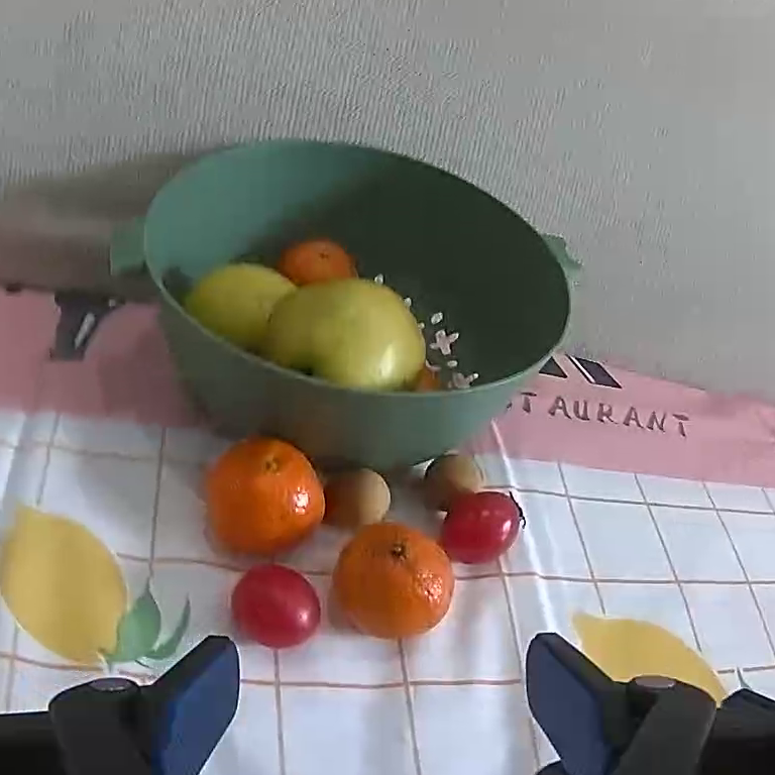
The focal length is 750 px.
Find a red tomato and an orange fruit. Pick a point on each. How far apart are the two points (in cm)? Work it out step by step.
Red tomato: at (273, 600), depth ≈ 26.2 cm
Orange fruit: at (262, 486), depth ≈ 27.9 cm
Gap in the image plane ≈ 4.1 cm
Depth gap = 27.9 − 26.2 = 1.7 cm
Total distance = √(gap in the image plane² + depth gap²) = √(4.1² + 1.7²) = 4.4 cm
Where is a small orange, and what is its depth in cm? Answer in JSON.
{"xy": [318, 259], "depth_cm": 38.7}
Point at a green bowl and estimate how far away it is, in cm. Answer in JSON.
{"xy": [486, 287], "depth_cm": 39.7}
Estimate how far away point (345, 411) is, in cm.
27.5
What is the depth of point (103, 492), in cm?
29.6
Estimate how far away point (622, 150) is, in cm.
41.8
